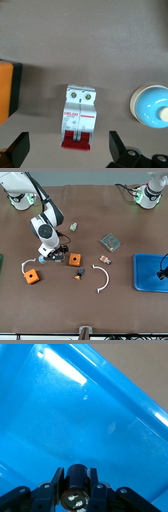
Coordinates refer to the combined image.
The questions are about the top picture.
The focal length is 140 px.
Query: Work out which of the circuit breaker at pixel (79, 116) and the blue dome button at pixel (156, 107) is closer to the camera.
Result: Should be the circuit breaker.
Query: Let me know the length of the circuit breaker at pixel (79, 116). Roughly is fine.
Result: It's about 8 centimeters long.
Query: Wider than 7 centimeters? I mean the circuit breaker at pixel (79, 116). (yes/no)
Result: No
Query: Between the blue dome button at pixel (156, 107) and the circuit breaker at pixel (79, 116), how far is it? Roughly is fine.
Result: Approximately 10 centimeters.
